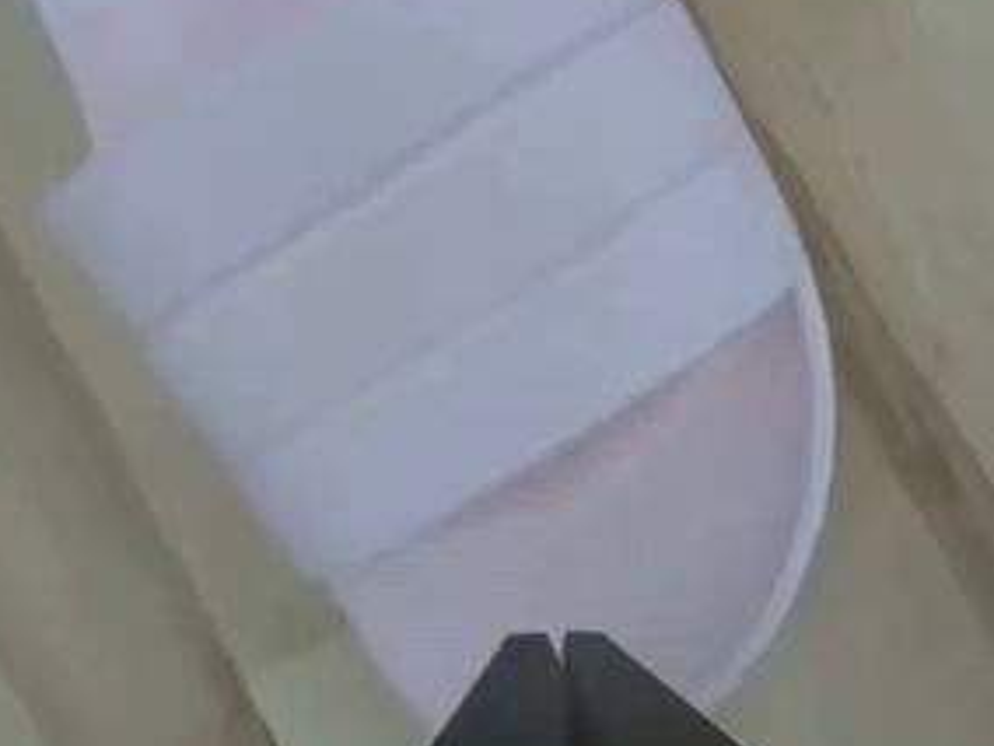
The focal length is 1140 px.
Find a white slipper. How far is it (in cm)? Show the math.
Pixel: (418, 211)
Endpoints: (159, 364), (715, 74)
Apparent size = sqrt((715 - 159)**2 + (364 - 74)**2) = 627 px
Actual size ~ 9.0 cm
Depth = focal length * actual size / apparent size = 1140 * 9.0 / 627 = 16.4 cm
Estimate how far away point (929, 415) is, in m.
0.204
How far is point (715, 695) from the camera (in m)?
0.202
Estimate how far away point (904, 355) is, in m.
0.204
